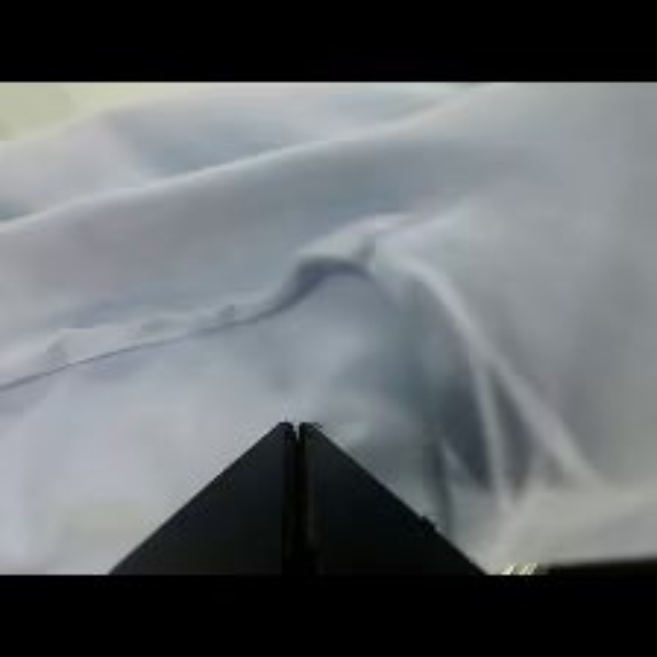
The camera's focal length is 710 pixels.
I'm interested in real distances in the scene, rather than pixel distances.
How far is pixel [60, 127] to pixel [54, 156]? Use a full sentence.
Measured point to point, pixel [60, 127] and pixel [54, 156] are 1.3 cm apart.
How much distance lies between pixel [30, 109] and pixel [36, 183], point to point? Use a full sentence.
Taking depth into account, pixel [30, 109] and pixel [36, 183] are 2.8 cm apart.
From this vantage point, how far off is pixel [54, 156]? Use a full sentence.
In this image, the depth of pixel [54, 156] is roughly 26.4 cm.
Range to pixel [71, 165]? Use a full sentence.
Pixel [71, 165] appears at a camera distance of 26.5 cm.
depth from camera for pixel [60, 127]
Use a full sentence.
The photo places pixel [60, 127] at a depth of 26.8 cm.
